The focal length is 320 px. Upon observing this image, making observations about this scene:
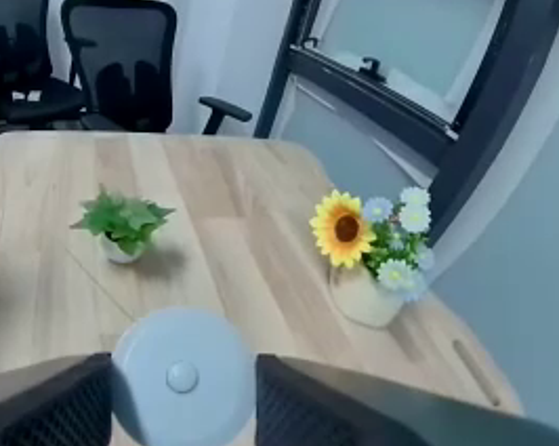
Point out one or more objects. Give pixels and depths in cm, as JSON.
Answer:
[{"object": "round pale-blue tape measure", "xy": [181, 381], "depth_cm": 9.5}]

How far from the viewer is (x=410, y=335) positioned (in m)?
0.479

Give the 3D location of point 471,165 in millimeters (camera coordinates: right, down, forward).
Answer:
(453, -125, 728)

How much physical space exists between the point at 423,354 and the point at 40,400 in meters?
0.505

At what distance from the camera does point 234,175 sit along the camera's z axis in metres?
0.651

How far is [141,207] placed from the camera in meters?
0.351

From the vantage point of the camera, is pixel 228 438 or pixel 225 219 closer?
pixel 228 438

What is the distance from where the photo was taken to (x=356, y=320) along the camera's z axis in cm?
45.5

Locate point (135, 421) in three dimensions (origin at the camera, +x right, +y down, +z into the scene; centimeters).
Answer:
(-4.4, 6.8, 9.0)

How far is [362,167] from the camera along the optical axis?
112.6 cm

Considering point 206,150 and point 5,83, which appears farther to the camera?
point 5,83

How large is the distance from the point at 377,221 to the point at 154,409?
0.329 m

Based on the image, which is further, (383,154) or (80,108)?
(80,108)

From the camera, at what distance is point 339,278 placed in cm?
46.5

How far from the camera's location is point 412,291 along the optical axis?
354mm

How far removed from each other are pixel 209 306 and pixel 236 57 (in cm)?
115.9

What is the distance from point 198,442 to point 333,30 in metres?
1.395

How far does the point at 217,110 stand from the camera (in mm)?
1207
